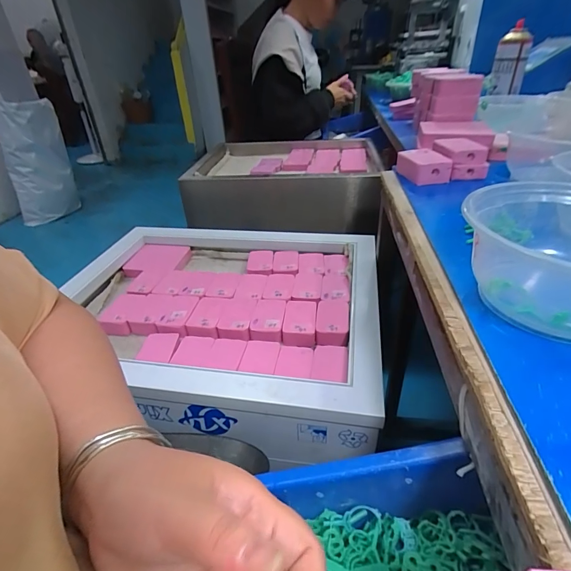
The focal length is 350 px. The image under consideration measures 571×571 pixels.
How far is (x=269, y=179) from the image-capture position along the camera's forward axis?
0.816 m

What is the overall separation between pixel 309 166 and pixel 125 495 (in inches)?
36.52

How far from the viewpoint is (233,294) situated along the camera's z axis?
55.6 cm

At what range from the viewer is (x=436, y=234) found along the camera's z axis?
1.130 ft

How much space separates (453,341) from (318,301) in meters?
0.323

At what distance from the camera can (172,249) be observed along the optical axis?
0.711 m

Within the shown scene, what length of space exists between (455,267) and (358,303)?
0.219 m

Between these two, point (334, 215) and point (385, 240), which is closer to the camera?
point (385, 240)

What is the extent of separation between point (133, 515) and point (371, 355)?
316mm

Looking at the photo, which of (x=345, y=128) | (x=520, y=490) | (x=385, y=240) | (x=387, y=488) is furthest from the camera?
(x=345, y=128)

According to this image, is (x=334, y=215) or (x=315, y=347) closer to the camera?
(x=315, y=347)

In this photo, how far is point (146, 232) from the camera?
2.362 ft

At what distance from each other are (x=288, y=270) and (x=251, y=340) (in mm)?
175

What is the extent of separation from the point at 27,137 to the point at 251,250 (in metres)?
2.054

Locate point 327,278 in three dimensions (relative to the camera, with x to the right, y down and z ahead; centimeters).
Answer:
(7.1, -1.1, 59.3)

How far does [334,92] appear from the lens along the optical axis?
1.227m

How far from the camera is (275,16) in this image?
1109 millimetres

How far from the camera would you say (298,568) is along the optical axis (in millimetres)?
148

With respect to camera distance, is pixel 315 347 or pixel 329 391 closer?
pixel 329 391

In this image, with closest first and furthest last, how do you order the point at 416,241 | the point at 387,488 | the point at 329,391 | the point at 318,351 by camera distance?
the point at 387,488 < the point at 416,241 < the point at 329,391 < the point at 318,351

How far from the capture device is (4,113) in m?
1.903

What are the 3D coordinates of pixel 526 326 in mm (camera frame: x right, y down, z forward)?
(150, 26, 218)

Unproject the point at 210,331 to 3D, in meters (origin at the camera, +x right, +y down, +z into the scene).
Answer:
(-0.106, 0.064, 0.496)
